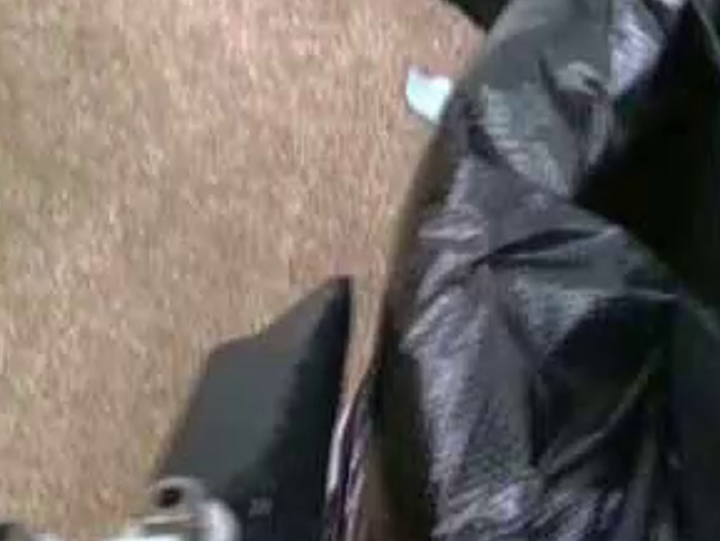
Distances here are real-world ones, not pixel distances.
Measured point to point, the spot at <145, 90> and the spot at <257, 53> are 6.2 cm apart.
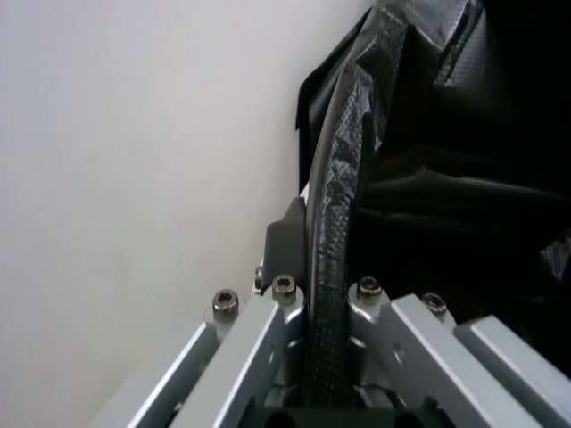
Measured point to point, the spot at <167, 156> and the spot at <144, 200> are 5.3 cm apart.
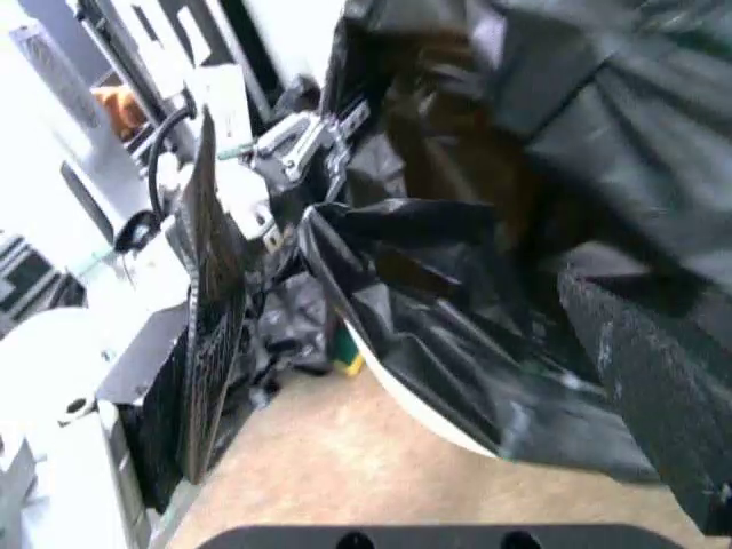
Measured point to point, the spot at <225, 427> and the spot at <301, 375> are 17.6 cm apart.
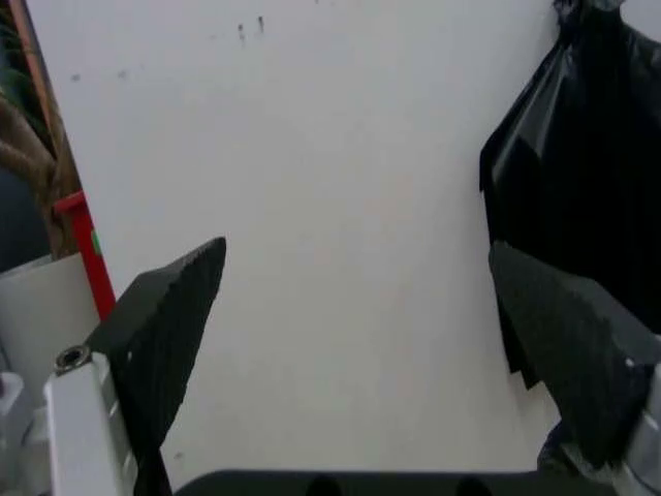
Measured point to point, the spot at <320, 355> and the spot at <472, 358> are 24.9 cm apart.
